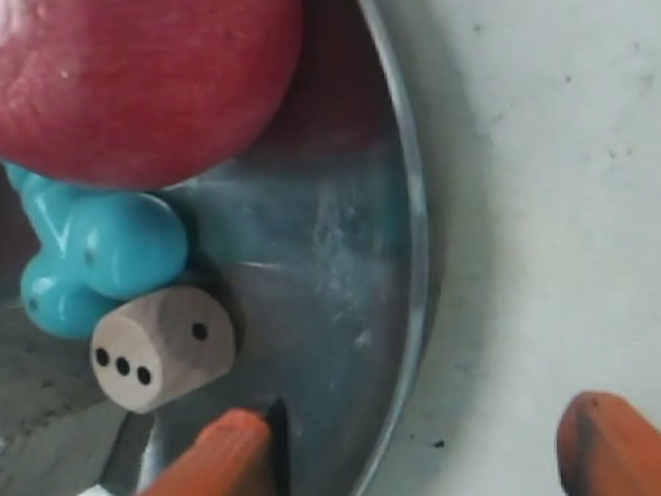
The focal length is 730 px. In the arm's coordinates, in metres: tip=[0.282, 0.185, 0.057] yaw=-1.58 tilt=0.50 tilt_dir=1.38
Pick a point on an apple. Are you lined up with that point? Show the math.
Apple: at (131, 54)
Going straight down, the gripper lands at: (569, 322)
Gap right in the picture ≈ -0.069 m
Gap up in the picture ≈ 0.061 m
Picture right, in the arm's axes = (cos(yaw), sin(yaw)) = (cos(-1.58), sin(-1.58)) = (-0.009, -1.000)
Picture up, in the arm's axes = (-sin(yaw), cos(yaw)) = (1.000, -0.009)
Move = gap right × picture right + gap up × picture up = -0.069 × (-0.009, -1.000) + 0.061 × (1.000, -0.009) = (0.062, 0.068) m
Goal = tip + move = (0.282, 0.185) + (0.062, 0.068) = (0.344, 0.253) m
Length of the move = √(0.062² + 0.068²) = 0.092 m
Lined up (within 0.02 m)? 0.092 ≥ 0.02, so no
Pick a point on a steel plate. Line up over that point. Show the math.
Steel plate: at (313, 222)
Going straight down, the gripper lands at: (569, 322)
Gap right in the picture ≈ -0.068 m
Gap up in the picture ≈ 0.018 m
Picture right, in the arm's axes = (cos(yaw), sin(yaw)) = (cos(-1.58), sin(-1.58)) = (-0.009, -1.000)
Picture up, in the arm's axes = (-sin(yaw), cos(yaw)) = (1.000, -0.009)
Move = gap right × picture right + gap up × picture up = -0.068 × (-0.009, -1.000) + 0.018 × (1.000, -0.009) = (0.019, 0.068) m
Goal = tip + move = (0.282, 0.185) + (0.019, 0.068) = (0.301, 0.253) m
Length of the move = √(0.019² + 0.068²) = 0.071 m
Lined up before the move (within 0.02 m)? 0.071 ≥ 0.02, so no
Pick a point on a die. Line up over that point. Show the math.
Die: at (164, 344)
Going straight down, the gripper lands at: (569, 322)
Gap right in the picture ≈ -0.096 m
Gap up in the picture ≈ -0.013 m
Picture right, in the arm's axes = (cos(yaw), sin(yaw)) = (cos(-1.58), sin(-1.58)) = (-0.009, -1.000)
Picture up, in the arm's axes = (-sin(yaw), cos(yaw)) = (1.000, -0.009)
Move = gap right × picture right + gap up × picture up = -0.096 × (-0.009, -1.000) + (-0.013) × (1.000, -0.009) = (-0.012, 0.096) m
Goal = tip + move = (0.282, 0.185) + (-0.012, 0.096) = (0.270, 0.281) m
Length of the move = √((-0.012)² + 0.096²) = 0.097 m
Lined up before the move (within 0.02 m)? 0.097 ≥ 0.02, so no
